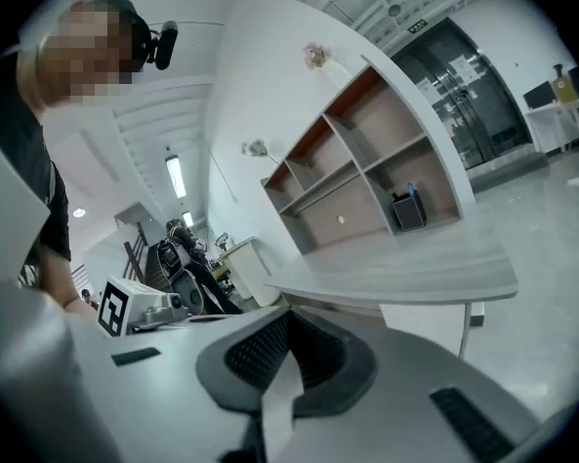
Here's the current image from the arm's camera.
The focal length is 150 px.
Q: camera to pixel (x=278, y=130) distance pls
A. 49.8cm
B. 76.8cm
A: A
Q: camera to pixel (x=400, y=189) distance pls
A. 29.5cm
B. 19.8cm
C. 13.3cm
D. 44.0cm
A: A
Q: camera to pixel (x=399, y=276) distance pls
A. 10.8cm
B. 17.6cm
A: B
